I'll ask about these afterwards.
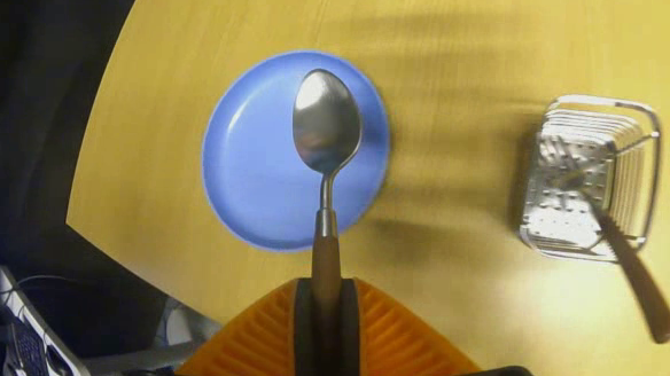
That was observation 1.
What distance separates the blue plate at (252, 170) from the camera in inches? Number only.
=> 14.4
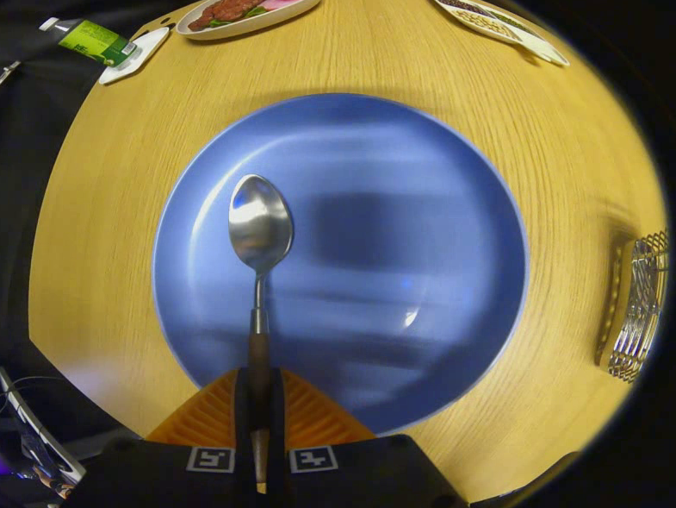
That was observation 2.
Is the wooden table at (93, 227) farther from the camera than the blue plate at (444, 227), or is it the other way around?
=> wooden table
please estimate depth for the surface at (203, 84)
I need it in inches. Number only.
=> 7.9
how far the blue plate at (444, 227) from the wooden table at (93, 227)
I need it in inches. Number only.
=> 11.7
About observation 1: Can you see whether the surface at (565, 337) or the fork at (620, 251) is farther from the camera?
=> surface at (565, 337)
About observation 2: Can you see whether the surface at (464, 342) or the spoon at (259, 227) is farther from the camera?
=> spoon at (259, 227)
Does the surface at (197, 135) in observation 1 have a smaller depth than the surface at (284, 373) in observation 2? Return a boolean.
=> false
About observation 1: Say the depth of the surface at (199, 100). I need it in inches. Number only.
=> 16.7
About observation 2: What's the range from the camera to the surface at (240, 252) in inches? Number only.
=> 6.0
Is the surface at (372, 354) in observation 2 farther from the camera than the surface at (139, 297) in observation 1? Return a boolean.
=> false
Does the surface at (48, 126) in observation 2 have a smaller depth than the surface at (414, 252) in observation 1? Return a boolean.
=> false
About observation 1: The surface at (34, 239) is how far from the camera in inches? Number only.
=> 33.0
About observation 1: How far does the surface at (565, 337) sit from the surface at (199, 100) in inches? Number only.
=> 18.7
